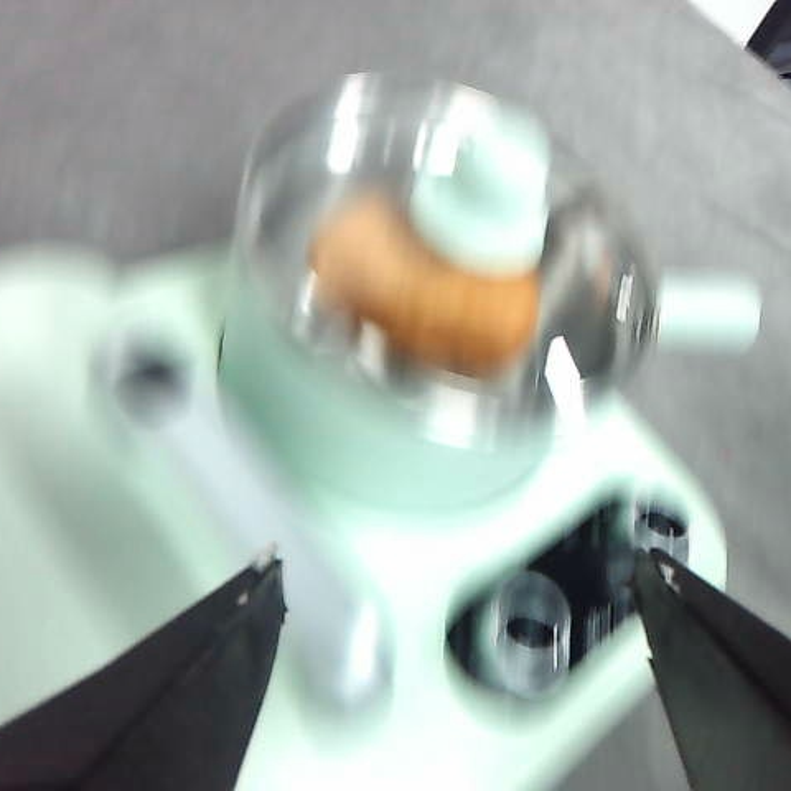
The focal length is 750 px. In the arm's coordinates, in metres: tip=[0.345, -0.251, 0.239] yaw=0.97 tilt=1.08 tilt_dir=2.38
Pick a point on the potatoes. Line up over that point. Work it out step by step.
Potatoes: pixel (425, 295)
Spot straight below the gripper: (338, 768)
Gap right in the picture ≈ 0.006 m
Gap up in the picture ≈ 0.141 m
Picture right, in the arm's axes = (cos(yaw), sin(yaw)) = (cos(0.97), sin(0.97)) = (0.565, 0.825)
Picture up, in the arm's axes = (-sin(yaw), cos(yaw)) = (-0.825, 0.565)
Move = gap right × picture right + gap up × picture up = 0.006 × (0.565, 0.825) + 0.141 × (-0.825, 0.565) = (-0.113, 0.085) m
Goal = tip + move = (0.345, -0.251) + (-0.113, 0.085) = (0.232, -0.166) m
Length of the move = √((-0.113)² + 0.085²) = 0.141 m
Already lined up (within 0.02 m)? 0.141 ≥ 0.02, so no
